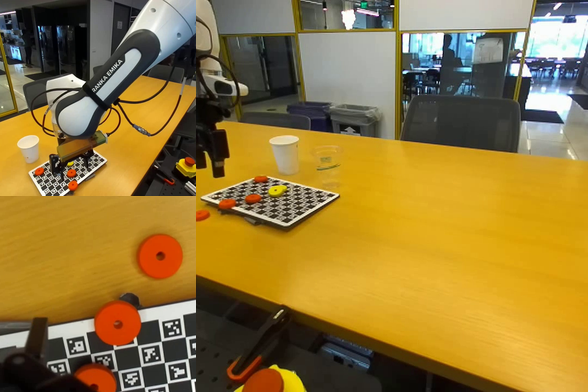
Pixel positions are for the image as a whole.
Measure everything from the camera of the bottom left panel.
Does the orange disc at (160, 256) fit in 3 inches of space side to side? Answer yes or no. yes
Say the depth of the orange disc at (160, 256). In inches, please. Close to 10 inches.
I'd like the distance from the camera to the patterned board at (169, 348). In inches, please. It's roughly 10 inches from the lens.
